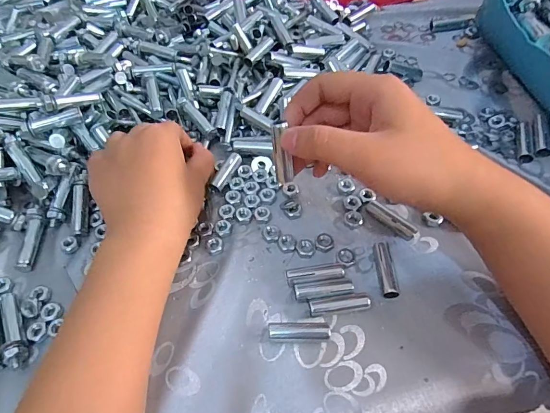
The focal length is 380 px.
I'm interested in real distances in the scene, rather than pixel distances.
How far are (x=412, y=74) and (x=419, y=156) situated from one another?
22.5cm

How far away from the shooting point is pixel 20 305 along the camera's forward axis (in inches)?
10.21

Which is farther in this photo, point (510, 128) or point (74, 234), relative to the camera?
point (510, 128)

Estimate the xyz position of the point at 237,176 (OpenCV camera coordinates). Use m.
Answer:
(-0.033, -0.026, 0.327)

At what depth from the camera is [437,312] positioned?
25.8 cm

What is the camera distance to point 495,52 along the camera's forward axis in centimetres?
41.3

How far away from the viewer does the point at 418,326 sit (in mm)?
255

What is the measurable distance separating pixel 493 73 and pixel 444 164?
262mm

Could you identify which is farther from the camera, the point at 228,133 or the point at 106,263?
the point at 228,133

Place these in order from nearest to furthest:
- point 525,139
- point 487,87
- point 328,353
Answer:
1. point 328,353
2. point 525,139
3. point 487,87

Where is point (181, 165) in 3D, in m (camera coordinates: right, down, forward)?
(-0.067, -0.029, 0.267)

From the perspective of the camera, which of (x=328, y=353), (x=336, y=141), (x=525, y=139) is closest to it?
(x=336, y=141)

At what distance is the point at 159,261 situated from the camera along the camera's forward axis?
0.752 ft

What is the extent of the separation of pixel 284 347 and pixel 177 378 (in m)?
0.070

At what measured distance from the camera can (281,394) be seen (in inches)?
9.04

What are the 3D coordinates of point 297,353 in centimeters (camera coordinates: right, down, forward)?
(1.3, 9.3, 24.5)

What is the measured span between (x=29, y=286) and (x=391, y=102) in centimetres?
27.8

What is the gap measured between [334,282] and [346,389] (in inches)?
2.58

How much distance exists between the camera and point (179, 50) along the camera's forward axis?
0.392 meters

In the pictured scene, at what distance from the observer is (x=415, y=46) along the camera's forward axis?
428 millimetres

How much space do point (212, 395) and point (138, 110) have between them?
0.837ft

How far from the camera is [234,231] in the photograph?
297 millimetres

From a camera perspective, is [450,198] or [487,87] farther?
[487,87]
